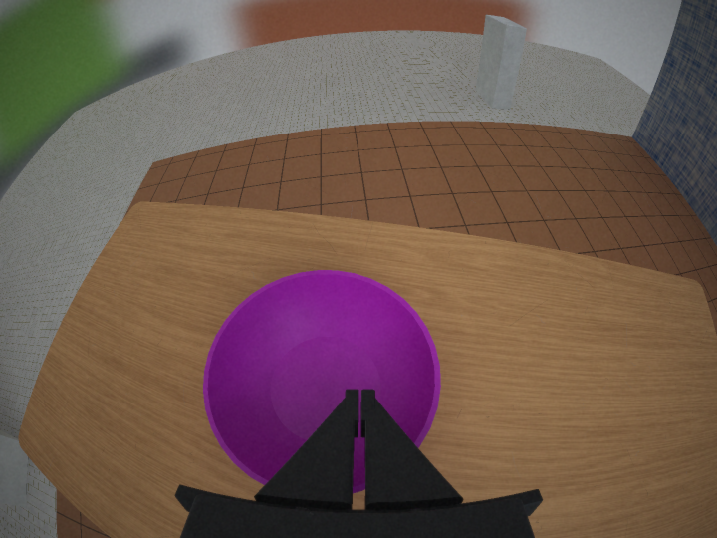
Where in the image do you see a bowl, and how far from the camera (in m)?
(312, 366), 0.187 m

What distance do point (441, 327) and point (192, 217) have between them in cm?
24.3

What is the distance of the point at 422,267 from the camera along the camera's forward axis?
0.753 feet

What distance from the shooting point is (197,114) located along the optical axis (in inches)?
88.02

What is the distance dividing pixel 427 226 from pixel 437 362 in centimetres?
12.9

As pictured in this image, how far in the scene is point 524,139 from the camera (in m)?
0.327

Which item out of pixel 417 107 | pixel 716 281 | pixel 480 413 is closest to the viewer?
pixel 480 413

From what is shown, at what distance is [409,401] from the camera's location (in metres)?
0.159

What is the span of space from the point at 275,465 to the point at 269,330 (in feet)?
0.271

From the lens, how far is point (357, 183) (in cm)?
28.7

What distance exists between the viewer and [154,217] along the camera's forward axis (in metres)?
0.283

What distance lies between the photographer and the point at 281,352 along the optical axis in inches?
7.54

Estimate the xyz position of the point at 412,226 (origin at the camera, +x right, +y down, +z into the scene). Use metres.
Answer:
(0.044, -0.034, 0.253)

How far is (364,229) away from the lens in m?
0.253

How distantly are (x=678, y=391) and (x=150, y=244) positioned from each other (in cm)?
48.3

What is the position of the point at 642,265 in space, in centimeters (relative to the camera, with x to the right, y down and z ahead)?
(26.9, -0.3, 21.7)

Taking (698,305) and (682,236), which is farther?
(682,236)

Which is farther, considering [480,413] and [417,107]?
[417,107]
